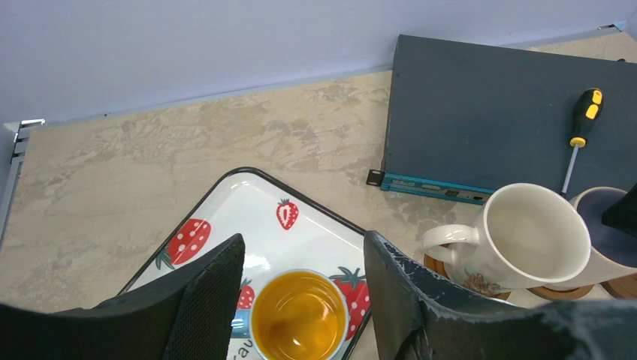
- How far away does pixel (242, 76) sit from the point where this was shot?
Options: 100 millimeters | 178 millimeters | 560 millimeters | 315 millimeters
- 560 millimeters
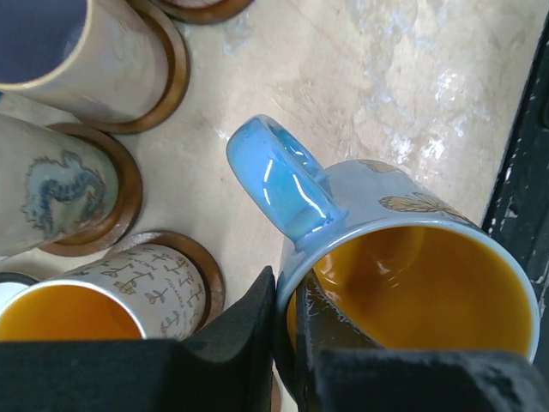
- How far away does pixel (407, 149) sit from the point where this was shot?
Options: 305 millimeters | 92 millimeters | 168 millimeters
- 305 millimeters
